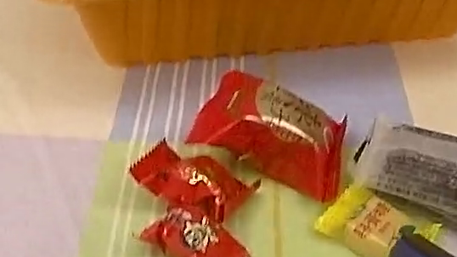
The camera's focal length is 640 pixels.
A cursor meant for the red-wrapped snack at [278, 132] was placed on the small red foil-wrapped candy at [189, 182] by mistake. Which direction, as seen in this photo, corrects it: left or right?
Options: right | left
right
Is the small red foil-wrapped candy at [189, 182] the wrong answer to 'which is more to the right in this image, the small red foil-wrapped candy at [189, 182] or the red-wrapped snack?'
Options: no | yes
yes
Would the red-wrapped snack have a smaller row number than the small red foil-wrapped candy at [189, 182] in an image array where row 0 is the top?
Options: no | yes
yes
